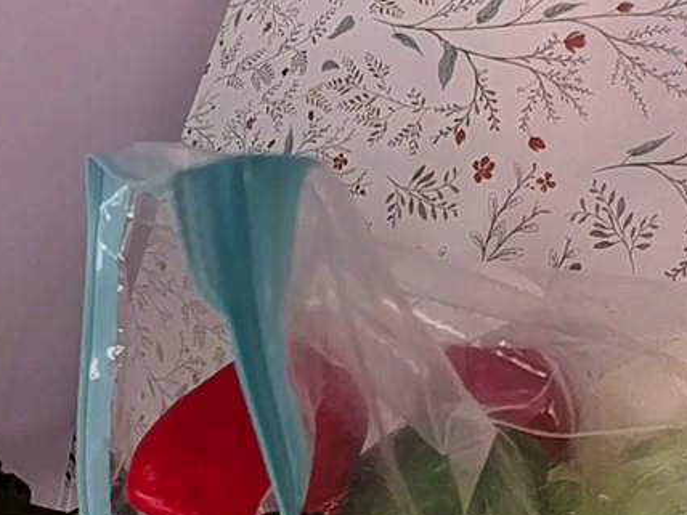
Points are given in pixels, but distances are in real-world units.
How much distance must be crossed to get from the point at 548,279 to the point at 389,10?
267mm

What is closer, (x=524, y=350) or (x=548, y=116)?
(x=524, y=350)

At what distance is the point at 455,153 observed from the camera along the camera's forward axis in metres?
0.36

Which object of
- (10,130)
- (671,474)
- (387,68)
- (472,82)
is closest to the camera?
(671,474)

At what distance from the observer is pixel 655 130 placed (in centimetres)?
27.2

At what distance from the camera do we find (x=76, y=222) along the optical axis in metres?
0.59

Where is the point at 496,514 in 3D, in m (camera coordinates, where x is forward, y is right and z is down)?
(0.210, 0.067, 0.108)

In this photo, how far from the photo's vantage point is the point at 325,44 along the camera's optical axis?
1.552ft

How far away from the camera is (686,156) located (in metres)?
0.26

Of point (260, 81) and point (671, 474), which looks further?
point (260, 81)

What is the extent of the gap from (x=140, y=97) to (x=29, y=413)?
16.55 inches

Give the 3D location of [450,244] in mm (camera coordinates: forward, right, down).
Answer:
(349, 69, -8)

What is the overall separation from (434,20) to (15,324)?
55.0 centimetres

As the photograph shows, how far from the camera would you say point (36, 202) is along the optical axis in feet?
1.81

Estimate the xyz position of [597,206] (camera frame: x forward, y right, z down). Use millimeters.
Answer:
(289, 145, -28)

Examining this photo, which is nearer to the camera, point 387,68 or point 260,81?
point 387,68

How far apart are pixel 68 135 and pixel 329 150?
1.085ft

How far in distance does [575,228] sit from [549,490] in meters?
0.15

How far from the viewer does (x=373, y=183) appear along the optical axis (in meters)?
0.40

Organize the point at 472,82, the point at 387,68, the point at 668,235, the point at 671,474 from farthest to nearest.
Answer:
the point at 387,68
the point at 472,82
the point at 668,235
the point at 671,474

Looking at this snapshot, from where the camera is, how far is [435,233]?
0.36 meters

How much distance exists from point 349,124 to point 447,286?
17.0 cm

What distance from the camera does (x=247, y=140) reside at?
0.52 metres
